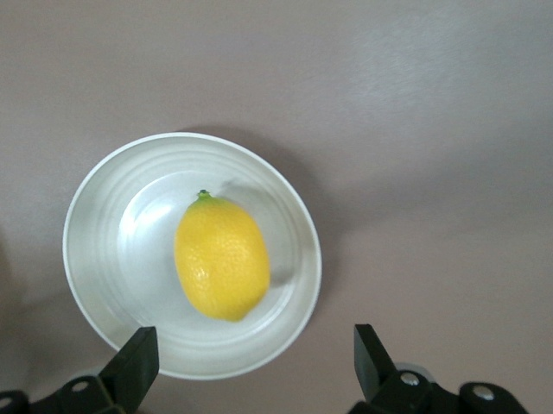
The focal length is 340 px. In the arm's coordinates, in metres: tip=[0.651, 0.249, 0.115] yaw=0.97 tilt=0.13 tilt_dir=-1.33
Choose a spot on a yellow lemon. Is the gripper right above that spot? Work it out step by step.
Yellow lemon: pixel (221, 256)
Going straight down, the gripper lands at: (270, 276)
Gap right in the picture ≈ -0.027 m
Gap up in the picture ≈ 0.022 m
Picture right, in the arm's axes = (cos(yaw), sin(yaw)) = (cos(0.97), sin(0.97)) = (0.565, 0.825)
Picture up, in the arm's axes = (-sin(yaw), cos(yaw)) = (-0.825, 0.565)
Move = gap right · picture right + gap up · picture up = -0.027 · (0.565, 0.825) + 0.022 · (-0.825, 0.565) = (-0.033, -0.010) m
New position = tip + move = (0.651, 0.249) + (-0.033, -0.010) = (0.618, 0.239) m
Length of the move = √((-0.033)² + (-0.010)²) = 0.034 m
Lined up (within 0.02 m)? 0.034 ≥ 0.02, so no
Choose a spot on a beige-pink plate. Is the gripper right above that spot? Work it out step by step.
Beige-pink plate: pixel (95, 259)
Going straight down, the gripper lands at: (270, 276)
Gap right in the picture ≈ -0.147 m
Gap up in the picture ≈ -0.004 m
Picture right, in the arm's axes = (cos(yaw), sin(yaw)) = (cos(0.97), sin(0.97)) = (0.565, 0.825)
Picture up, in the arm's axes = (-sin(yaw), cos(yaw)) = (-0.825, 0.565)
Move = gap right · picture right + gap up · picture up = -0.147 · (0.565, 0.825) + (-0.004) · (-0.825, 0.565) = (-0.080, -0.124) m
New position = tip + move = (0.651, 0.249) + (-0.080, -0.124) = (0.571, 0.125) m
Length of the move = √((-0.080)² + (-0.124)²) = 0.148 m
Lined up (within 0.02 m)? 0.148 ≥ 0.02, so no
